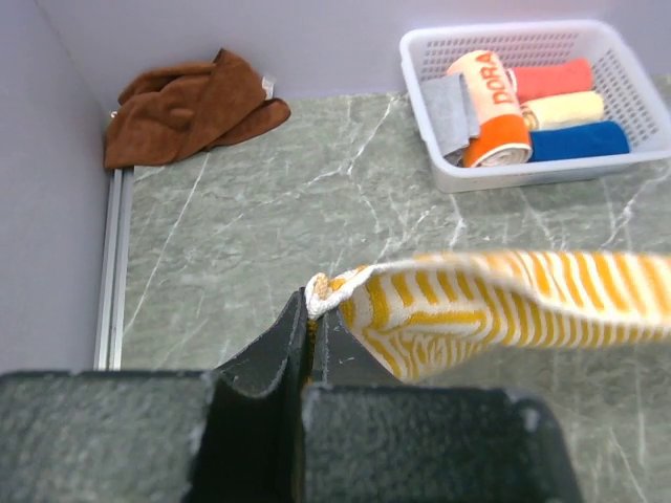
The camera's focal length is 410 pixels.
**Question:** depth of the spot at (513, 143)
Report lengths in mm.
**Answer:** approx. 551 millimetres

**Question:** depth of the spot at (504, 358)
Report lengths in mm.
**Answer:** approx. 519 millimetres

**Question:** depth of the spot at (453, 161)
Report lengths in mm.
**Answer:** approx. 604 millimetres

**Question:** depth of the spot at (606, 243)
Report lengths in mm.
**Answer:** approx. 594 millimetres

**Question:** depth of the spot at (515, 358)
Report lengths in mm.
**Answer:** approx. 519 millimetres

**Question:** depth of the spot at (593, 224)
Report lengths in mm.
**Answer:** approx. 606 millimetres

